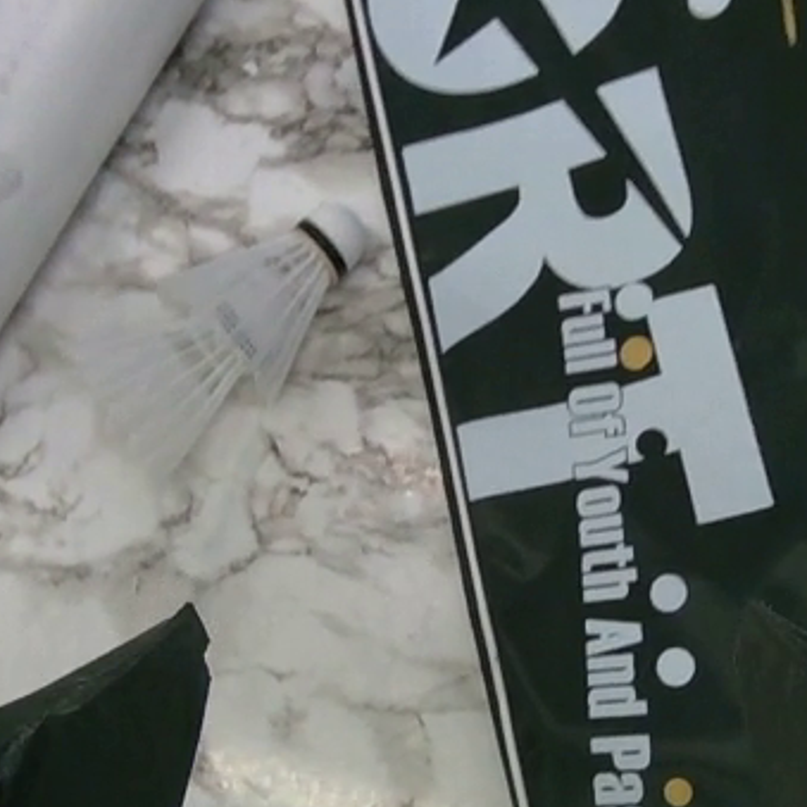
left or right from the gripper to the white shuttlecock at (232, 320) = Left.
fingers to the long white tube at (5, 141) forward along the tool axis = 25.7 cm.
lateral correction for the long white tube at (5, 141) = Left.
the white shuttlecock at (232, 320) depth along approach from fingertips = 19.6 cm.
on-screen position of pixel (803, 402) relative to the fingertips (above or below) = Above.
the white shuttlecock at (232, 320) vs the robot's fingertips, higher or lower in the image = Higher.
